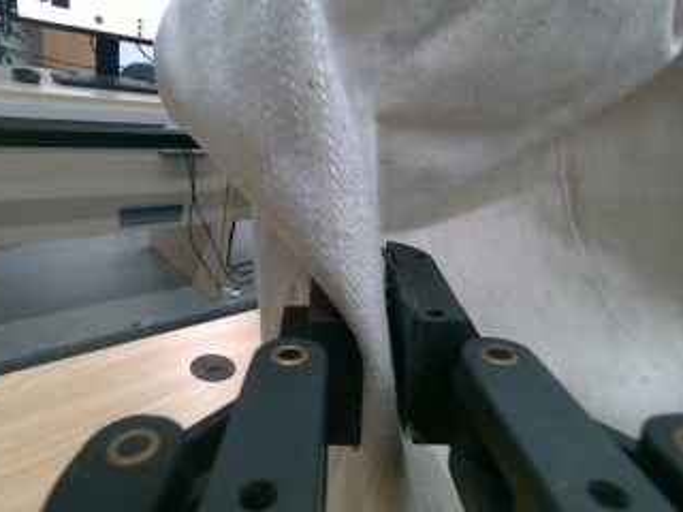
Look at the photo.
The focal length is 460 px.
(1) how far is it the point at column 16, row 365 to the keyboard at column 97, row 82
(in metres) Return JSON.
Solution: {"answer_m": 0.91}
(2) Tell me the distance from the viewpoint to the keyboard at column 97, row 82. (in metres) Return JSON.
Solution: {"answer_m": 1.47}
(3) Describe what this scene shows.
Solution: A black gripper is in the foreground with pale fabric between its jaws, above a light wooden surface. Behind it is an office-like area with a desk, a monitor, a keyboard and some loose cables.
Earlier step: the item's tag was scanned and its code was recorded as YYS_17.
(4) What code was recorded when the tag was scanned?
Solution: The recorded code was YYS_17.
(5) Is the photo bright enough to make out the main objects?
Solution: Yes, the scene is lit well enough to see the main objects clearly.
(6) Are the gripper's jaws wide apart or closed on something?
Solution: The jaws are closed on a fold of the pale fabric.
